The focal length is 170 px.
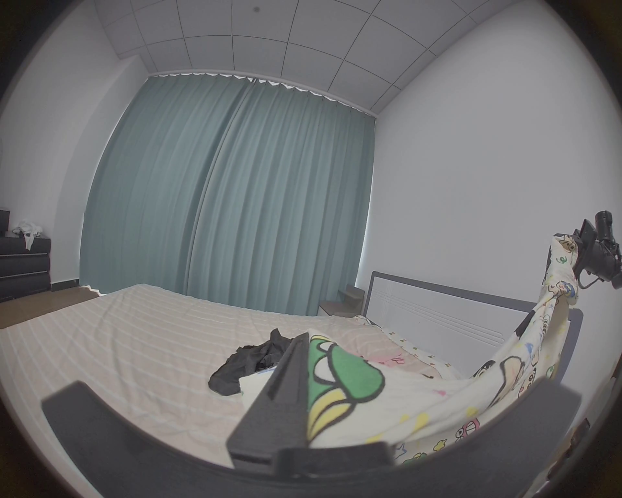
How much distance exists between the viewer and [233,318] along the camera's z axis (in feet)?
3.20

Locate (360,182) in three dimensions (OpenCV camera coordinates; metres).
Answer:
(0.576, -0.759, 1.797)

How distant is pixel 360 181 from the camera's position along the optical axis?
179.4cm

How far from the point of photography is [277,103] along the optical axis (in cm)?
154.1

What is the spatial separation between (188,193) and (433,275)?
2.07m

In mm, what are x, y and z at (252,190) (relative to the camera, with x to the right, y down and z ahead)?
(-546, -549, 1492)

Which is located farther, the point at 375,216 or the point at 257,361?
the point at 375,216

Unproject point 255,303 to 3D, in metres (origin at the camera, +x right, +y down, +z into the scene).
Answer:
(-0.517, 0.513, 1.497)

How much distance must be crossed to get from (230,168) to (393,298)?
5.961 feet

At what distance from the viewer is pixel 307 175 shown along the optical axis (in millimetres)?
1613

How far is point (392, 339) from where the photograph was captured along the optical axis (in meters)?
0.85

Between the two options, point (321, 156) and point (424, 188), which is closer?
point (424, 188)

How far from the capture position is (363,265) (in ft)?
5.65

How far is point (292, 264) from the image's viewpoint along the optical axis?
1.57 meters

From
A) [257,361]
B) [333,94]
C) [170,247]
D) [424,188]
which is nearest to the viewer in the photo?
[257,361]

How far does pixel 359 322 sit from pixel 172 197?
81.62 inches

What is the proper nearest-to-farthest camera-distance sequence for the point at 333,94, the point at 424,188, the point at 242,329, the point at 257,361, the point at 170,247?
the point at 257,361
the point at 242,329
the point at 424,188
the point at 170,247
the point at 333,94

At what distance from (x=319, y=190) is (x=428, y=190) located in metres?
1.01

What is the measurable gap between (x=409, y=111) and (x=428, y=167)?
0.80m

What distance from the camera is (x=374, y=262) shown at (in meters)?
1.54

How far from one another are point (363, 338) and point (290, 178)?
1.50 metres

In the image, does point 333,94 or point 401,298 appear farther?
point 333,94

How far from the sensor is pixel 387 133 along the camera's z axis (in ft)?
5.26
